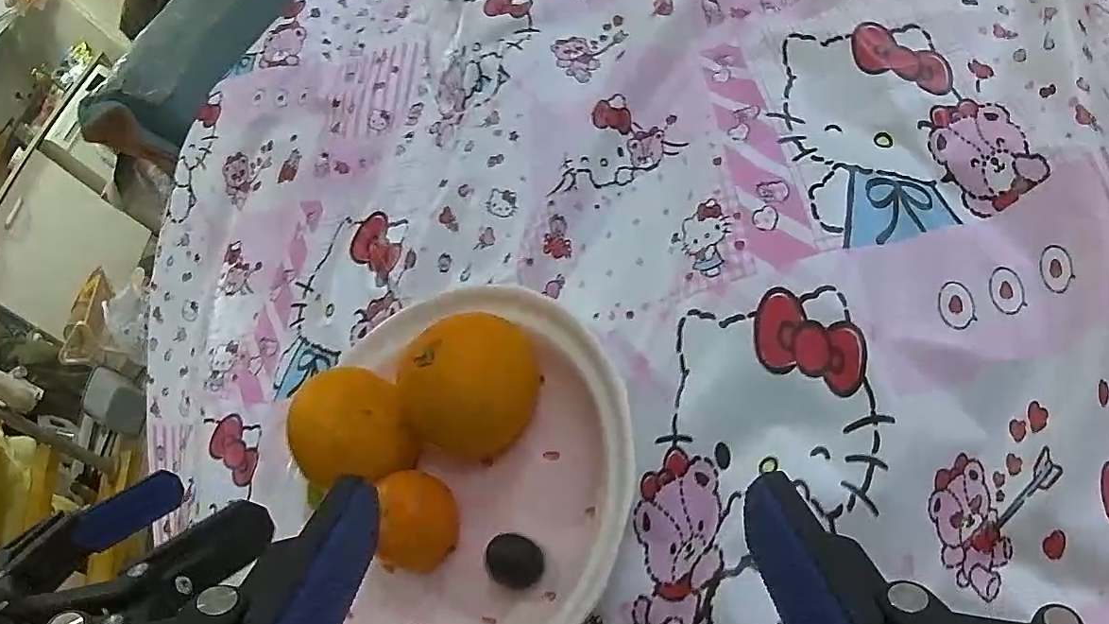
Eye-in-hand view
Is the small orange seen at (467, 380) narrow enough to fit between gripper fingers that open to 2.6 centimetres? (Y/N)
N
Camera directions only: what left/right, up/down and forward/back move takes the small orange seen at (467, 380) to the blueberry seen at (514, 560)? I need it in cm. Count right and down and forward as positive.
(+1.9, +6.9, -1.5)
